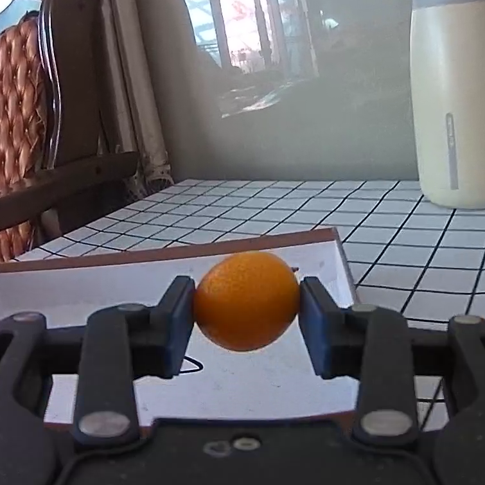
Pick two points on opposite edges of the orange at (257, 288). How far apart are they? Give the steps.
True span ≈ 3.0 cm
Endpoints: (210, 340), (284, 261)
Span in the image = √((284 − 210)² + (340 − 261)²) = 108 px
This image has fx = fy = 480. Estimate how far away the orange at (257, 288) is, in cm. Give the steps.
Depth = focal length × true span / span in the image = 480 × 3.0 / 108 = 13.3 cm
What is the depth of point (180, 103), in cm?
86.3
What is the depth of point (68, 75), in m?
0.777
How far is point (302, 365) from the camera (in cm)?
28.5
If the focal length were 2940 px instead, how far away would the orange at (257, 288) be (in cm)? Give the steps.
Depth = focal length × true span / span in the image = 2940 × 3.0 / 108 = 81.7 cm
